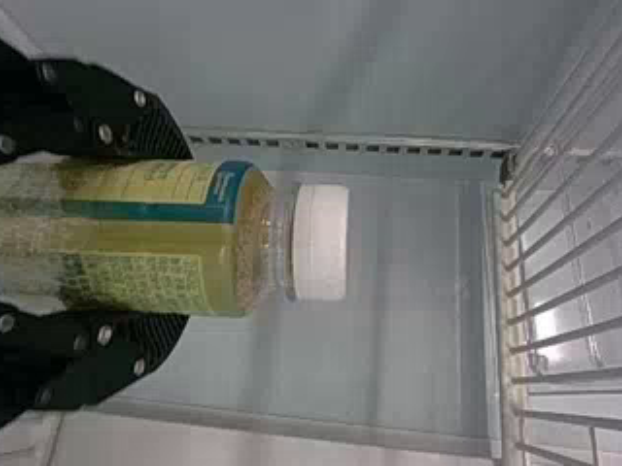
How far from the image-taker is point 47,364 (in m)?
0.116

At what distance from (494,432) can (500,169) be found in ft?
0.552

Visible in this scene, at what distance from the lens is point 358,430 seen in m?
0.266

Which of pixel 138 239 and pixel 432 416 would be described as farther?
pixel 432 416

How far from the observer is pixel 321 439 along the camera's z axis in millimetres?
254

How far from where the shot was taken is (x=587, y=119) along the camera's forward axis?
0.182 m

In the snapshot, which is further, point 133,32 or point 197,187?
point 133,32

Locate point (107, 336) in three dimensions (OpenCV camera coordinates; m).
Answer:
(-0.062, 0.032, 0.130)

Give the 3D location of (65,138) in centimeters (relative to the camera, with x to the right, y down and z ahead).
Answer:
(-7.2, -2.8, 12.6)

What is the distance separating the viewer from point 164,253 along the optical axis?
0.449 feet

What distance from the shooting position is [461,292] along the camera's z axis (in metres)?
0.287

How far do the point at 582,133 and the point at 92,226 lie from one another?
207mm

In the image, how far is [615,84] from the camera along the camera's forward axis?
160 mm

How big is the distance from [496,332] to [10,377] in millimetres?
256

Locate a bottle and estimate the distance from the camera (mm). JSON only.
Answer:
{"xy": [226, 243], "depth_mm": 134}

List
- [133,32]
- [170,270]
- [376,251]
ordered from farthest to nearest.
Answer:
[376,251], [133,32], [170,270]

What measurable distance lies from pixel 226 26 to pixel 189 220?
124 mm

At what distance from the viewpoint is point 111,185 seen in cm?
14.5
